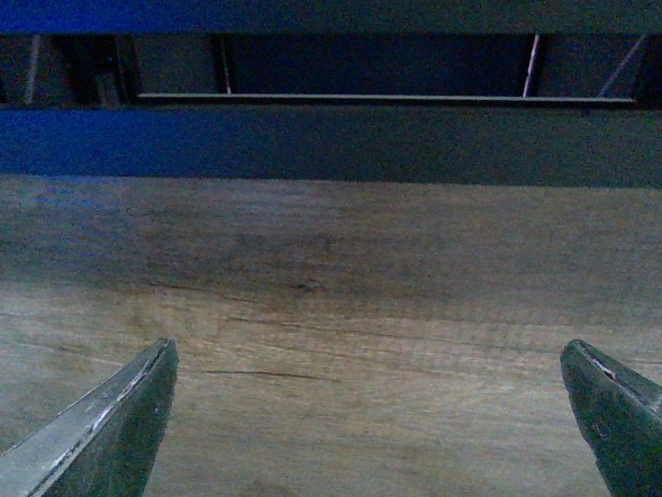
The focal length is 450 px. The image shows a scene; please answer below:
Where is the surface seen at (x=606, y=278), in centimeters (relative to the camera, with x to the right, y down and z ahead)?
(13.6, 1.5, 22.0)

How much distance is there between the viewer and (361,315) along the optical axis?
243mm

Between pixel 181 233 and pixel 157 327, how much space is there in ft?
0.22

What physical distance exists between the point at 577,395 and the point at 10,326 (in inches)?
12.06

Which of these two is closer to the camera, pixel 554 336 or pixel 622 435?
pixel 622 435

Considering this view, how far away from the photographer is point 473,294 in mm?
230

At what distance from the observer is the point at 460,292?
0.23m

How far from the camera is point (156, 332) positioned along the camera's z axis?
262 mm

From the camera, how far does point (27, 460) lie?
0.06m

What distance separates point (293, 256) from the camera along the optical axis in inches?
9.05

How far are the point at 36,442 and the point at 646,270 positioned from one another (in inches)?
9.84

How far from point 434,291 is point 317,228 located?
6.9 centimetres

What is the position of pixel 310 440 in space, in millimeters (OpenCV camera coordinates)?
(-13, 127, 293)

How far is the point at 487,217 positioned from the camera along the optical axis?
0.691 ft

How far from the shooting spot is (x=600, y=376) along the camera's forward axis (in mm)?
87

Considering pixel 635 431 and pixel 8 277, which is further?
pixel 8 277

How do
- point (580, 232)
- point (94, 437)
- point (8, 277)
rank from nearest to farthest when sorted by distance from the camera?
1. point (94, 437)
2. point (580, 232)
3. point (8, 277)

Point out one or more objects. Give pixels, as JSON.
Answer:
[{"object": "black rail", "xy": [329, 144]}]
